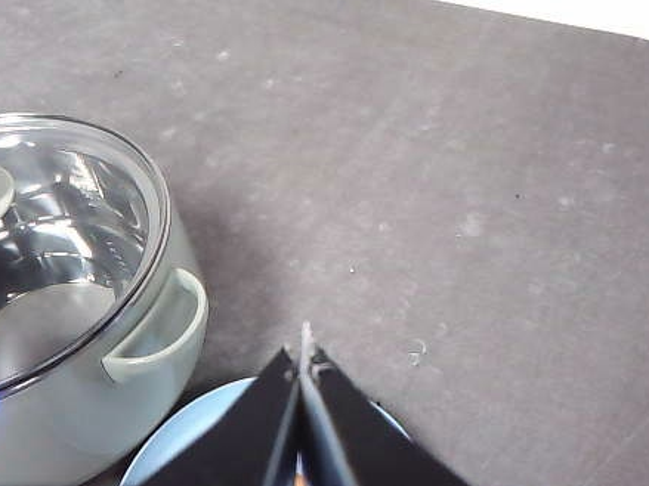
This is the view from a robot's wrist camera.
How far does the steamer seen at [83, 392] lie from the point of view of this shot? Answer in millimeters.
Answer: 376 millimetres.
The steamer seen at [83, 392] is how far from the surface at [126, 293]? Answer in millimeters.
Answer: 60 millimetres.
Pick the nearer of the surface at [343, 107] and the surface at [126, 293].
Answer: The surface at [126, 293].
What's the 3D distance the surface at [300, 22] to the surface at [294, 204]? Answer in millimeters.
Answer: 301 millimetres.
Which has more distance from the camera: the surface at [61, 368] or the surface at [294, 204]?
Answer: The surface at [294, 204].
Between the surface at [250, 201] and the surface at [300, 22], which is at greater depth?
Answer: The surface at [300, 22].
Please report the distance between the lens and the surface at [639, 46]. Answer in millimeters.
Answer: 721 millimetres.
